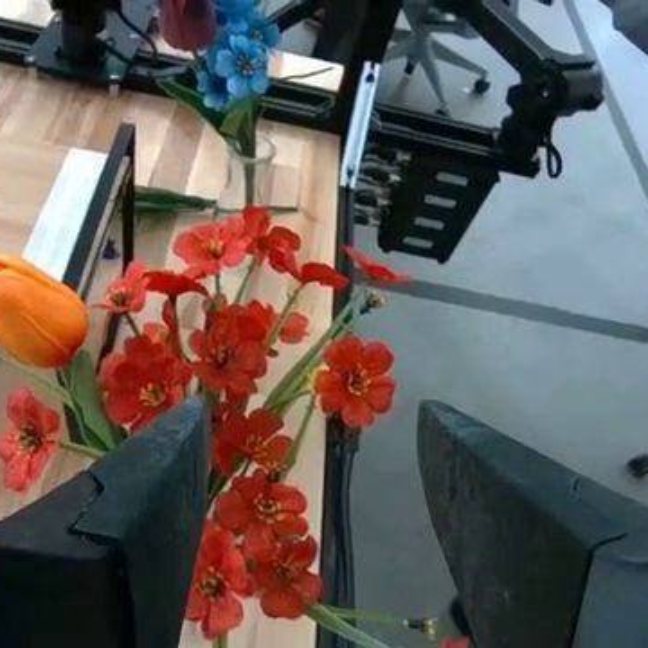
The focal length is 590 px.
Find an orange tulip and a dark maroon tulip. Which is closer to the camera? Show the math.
Orange tulip: pixel (31, 312), depth: about 19.9 cm
Dark maroon tulip: pixel (179, 27), depth: about 37.3 cm
Compare the depths: 19.9 < 37.3
Closer: orange tulip
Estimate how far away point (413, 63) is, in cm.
244.1
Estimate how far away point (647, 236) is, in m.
2.148
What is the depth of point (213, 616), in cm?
19.9
